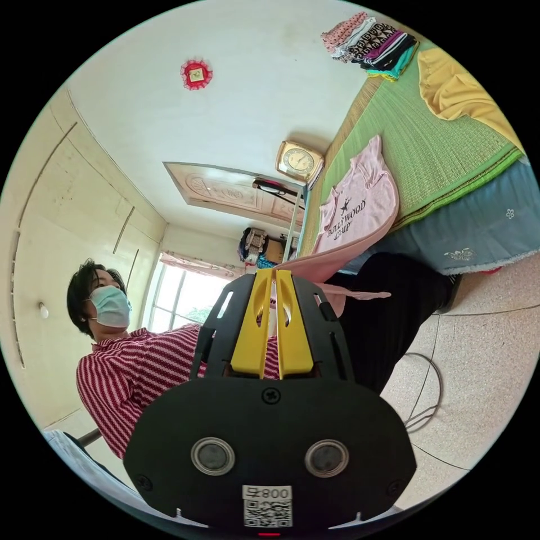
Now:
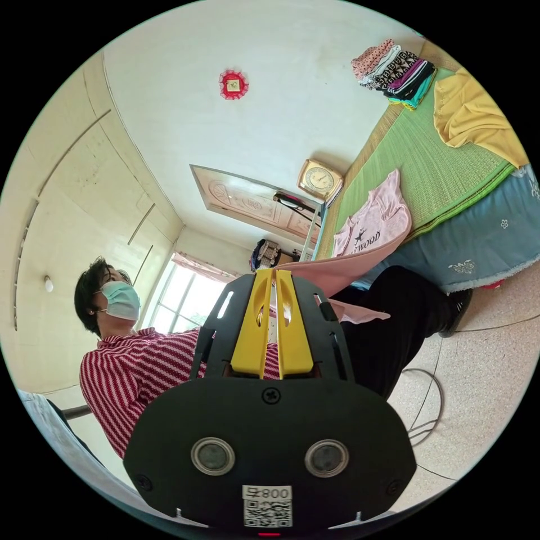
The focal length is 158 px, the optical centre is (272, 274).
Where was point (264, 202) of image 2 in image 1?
[244, 190]
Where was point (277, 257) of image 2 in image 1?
[265, 244]
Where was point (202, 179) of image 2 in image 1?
[178, 175]
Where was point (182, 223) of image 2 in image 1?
[165, 221]
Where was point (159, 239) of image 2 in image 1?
[144, 241]
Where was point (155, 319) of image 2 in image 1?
[153, 320]
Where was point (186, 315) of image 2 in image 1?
[182, 313]
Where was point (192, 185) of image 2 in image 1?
[169, 182]
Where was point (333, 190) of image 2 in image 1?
[314, 171]
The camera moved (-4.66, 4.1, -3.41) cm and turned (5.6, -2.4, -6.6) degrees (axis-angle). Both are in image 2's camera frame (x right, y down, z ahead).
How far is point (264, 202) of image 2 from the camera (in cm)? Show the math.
Same point in image 1: (244, 190)
Lens distortion: too large to triangulate
Estimated depth: about 179.5 cm
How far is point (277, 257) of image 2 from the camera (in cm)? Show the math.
Same point in image 1: (265, 244)
Lens distortion: small
With the camera's turn undone = (265, 244) rotated by (-5.6, 2.4, 6.6) degrees = (274, 260)
Shift in x = 274 - 277 = -3 px, too small to triangulate
Estimated depth: about 251.4 cm
